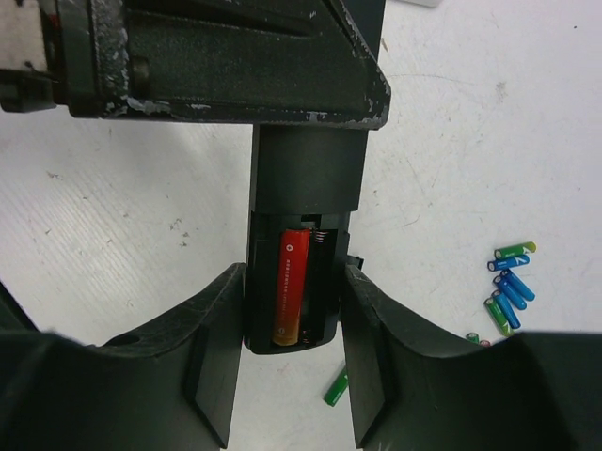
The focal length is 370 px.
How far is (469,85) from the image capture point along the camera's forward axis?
13.57 inches

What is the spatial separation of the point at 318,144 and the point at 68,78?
0.068 metres

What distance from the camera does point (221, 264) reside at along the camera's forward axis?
289 millimetres

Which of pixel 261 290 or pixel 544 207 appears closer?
pixel 261 290

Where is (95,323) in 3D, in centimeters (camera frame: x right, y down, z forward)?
(-14.8, 7.2, 26.6)

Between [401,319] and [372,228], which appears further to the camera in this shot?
[372,228]

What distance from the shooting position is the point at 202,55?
0.273 ft

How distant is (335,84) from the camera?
0.334 feet

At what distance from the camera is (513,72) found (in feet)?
1.174

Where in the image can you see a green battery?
[336,386]

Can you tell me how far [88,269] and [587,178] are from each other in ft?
1.586

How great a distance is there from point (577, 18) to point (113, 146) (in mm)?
461

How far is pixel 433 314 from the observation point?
0.345m

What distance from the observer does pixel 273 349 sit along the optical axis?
0.436ft

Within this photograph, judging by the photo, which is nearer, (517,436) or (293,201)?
(517,436)

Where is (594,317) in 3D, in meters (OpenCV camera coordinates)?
(0.325, 0.102, 0.403)

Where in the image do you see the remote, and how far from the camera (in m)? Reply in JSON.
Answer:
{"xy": [306, 174], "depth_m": 0.114}

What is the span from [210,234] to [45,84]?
8.76 inches

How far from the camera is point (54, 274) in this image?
10.13 inches
